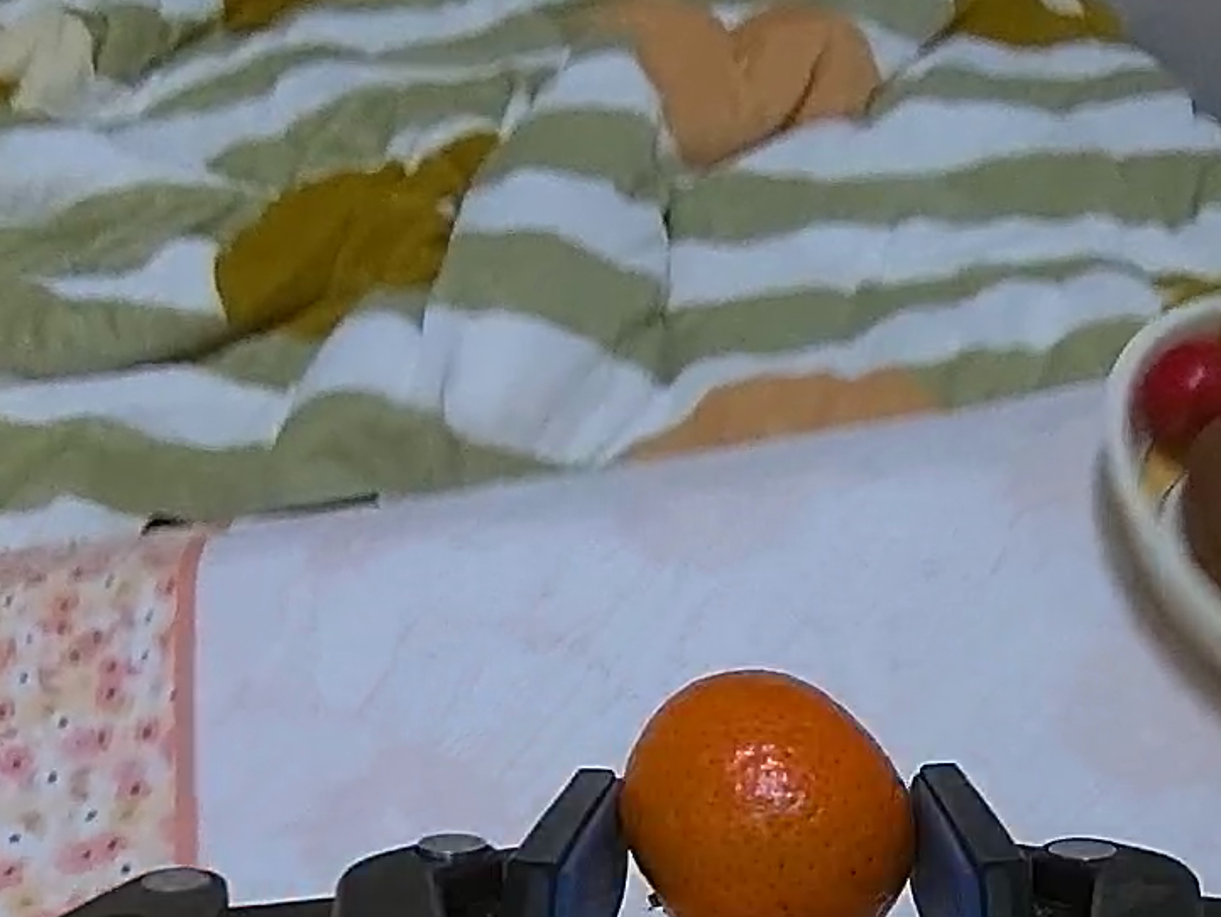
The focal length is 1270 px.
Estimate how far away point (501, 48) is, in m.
0.92
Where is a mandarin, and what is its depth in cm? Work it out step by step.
Position in the image: (772, 821)
Edges: (655, 900), (871, 738)
Span in the image = √((871 − 655)² + (900 − 738)²) = 270 px
Actual span ≈ 3.1 cm
Depth = focal length × actual span / span in the image = 1270 × 3.1 / 270 = 14.6 cm
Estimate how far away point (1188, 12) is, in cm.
118.9
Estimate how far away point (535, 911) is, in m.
0.11
